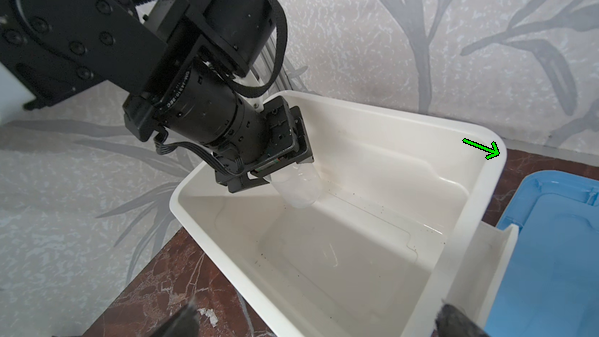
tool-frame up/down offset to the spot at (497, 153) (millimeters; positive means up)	11
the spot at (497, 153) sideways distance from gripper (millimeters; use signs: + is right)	157
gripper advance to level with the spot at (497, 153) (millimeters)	128
